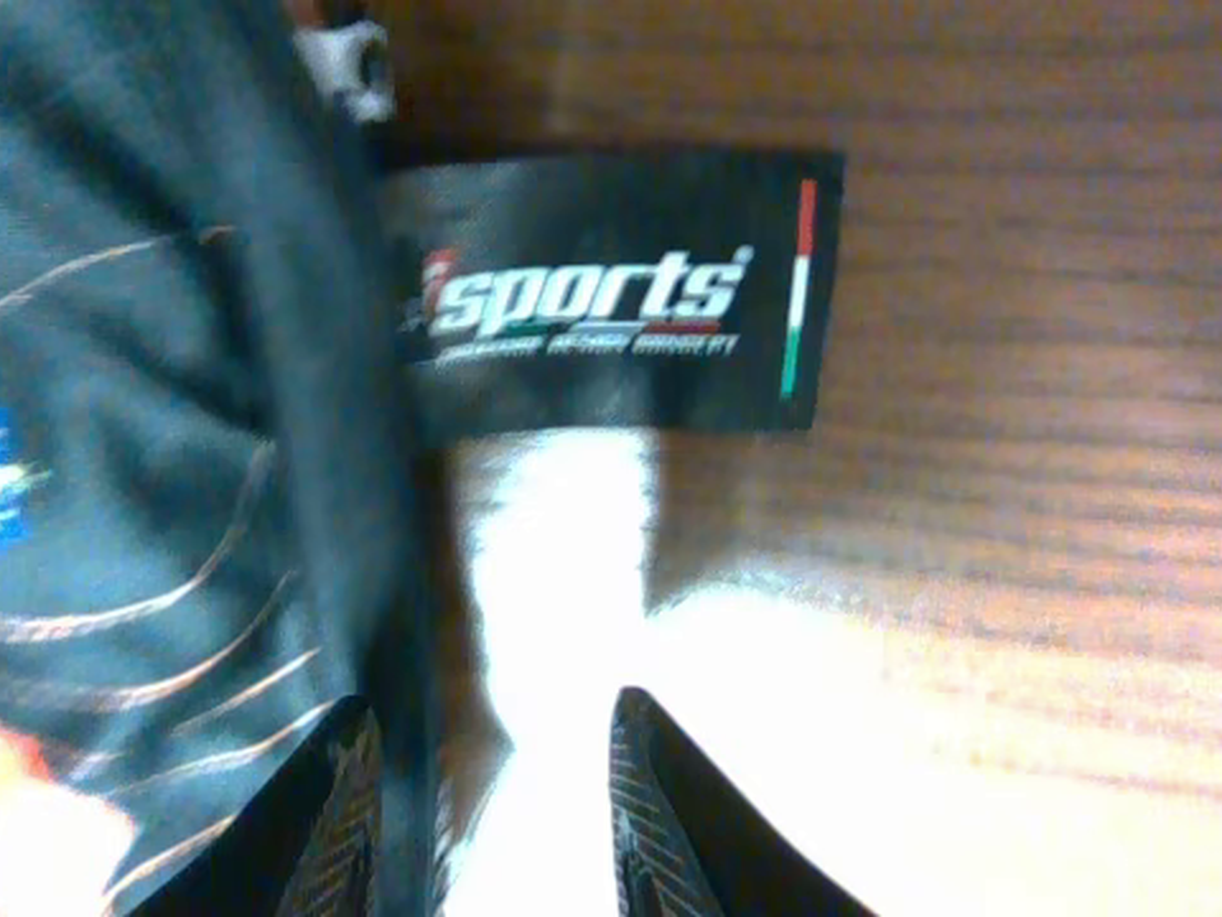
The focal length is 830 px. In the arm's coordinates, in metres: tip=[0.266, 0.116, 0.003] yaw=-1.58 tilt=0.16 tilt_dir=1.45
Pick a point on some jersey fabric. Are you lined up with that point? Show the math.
Jersey fabric: pixel (52, 548)
Spot straight below the gripper: (508, 662)
Error right in the picture ≈ -0.051 m
Error up in the picture ≈ 0.022 m
Picture right, in the arm's axes = (cos(yaw), sin(yaw)) = (cos(-1.58), sin(-1.58)) = (-0.009, -1.000)
Picture up, in the arm's axes = (-sin(yaw), cos(yaw)) = (1.000, -0.009)
Move = error right × picture right + error up × picture up = -0.051 × (-0.009, -1.000) + 0.022 × (1.000, -0.009) = (0.022, 0.051) m
Goal = tip + move = (0.266, 0.116) + (0.022, 0.051) = (0.288, 0.167) m
Length of the move = √(0.022² + 0.051²) = 0.056 m
Lined up (within 0.02 m)? 0.056 ≥ 0.02, so no
